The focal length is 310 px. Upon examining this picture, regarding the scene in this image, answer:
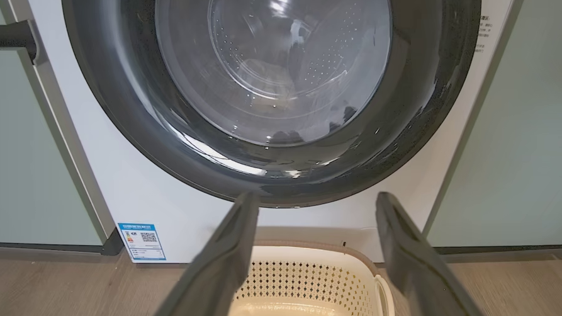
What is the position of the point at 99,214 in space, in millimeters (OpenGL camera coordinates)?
(-336, -106, -611)

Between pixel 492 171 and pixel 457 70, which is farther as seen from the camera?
pixel 492 171

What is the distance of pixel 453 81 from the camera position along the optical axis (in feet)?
1.209

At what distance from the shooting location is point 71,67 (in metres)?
0.443

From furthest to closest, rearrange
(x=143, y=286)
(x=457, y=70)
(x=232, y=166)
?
(x=143, y=286) → (x=232, y=166) → (x=457, y=70)

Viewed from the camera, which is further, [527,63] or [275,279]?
[275,279]

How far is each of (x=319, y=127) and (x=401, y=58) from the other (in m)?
0.154

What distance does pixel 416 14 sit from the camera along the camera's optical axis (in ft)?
1.132

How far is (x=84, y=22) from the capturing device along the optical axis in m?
0.365

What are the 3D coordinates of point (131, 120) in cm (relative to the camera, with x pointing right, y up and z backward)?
(-20.5, 5.2, -45.1)

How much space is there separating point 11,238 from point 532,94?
0.980 meters

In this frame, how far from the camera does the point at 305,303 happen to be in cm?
61.0

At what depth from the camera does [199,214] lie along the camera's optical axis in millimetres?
593

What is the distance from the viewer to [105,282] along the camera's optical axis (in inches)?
27.68

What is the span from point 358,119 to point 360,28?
0.123 meters

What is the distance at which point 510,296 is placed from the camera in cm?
61.9

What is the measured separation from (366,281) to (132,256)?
485 millimetres
